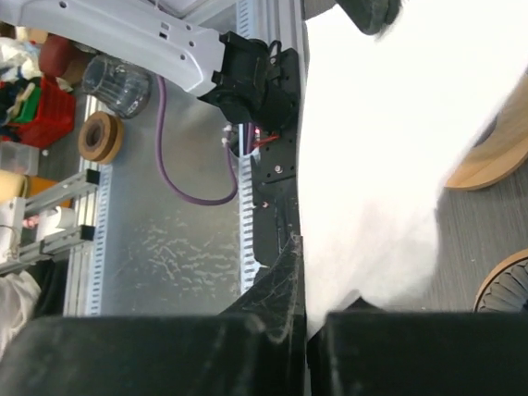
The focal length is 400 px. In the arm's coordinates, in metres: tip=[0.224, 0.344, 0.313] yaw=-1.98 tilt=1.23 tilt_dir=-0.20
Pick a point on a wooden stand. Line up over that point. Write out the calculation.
Wooden stand: at (494, 158)
Going straight down, the gripper lands at: (463, 295)
Error right in the image ≈ 0.054 m
Error up in the image ≈ 0.100 m
Image right, in the arm's axes = (cos(yaw), sin(yaw)) = (cos(-1.98), sin(-1.98)) = (-0.398, -0.917)
Image up, in the arm's axes = (-sin(yaw), cos(yaw)) = (0.917, -0.398)
Move = error right · image right + error up · image up = 0.054 · (-0.398, -0.917) + 0.100 · (0.917, -0.398) = (0.070, -0.089) m
Goal = tip + move = (0.224, 0.344) + (0.070, -0.089) = (0.294, 0.255) m
Distance to move = √(0.070² + (-0.089)²) = 0.113 m
Lined up to begin with (within 0.02 m)? 0.113 ≥ 0.02, so no
